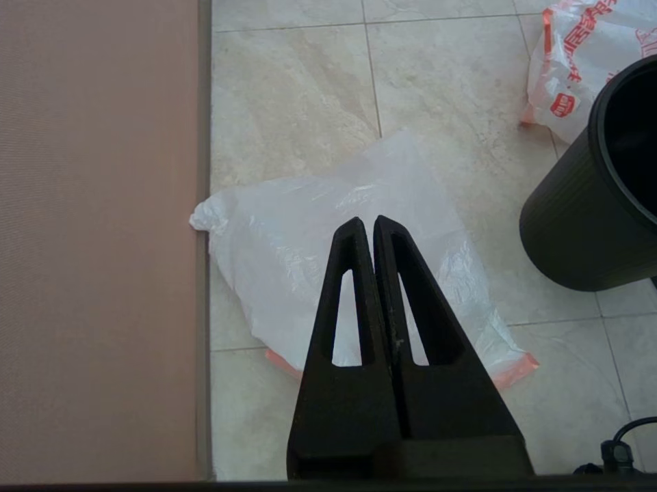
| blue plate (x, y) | Can't see any blue plate. |
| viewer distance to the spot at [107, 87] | 426 mm. |
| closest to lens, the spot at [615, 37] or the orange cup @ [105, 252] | Orange cup not found. |
